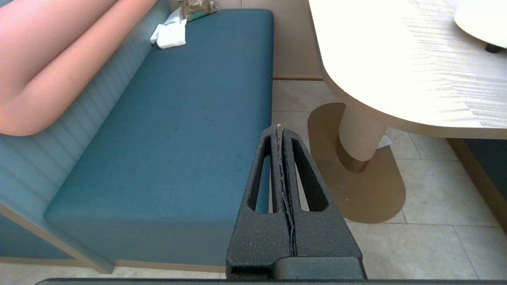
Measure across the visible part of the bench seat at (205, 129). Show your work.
Physical span: about 108.6 cm
Edge pixels: (119, 262), (273, 27)
Span in pixels = sqrt((273 - 119)^2 + (262 - 27)^2) = 281 px
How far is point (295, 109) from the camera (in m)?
1.444
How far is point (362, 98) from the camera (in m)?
0.362
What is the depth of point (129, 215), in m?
0.528
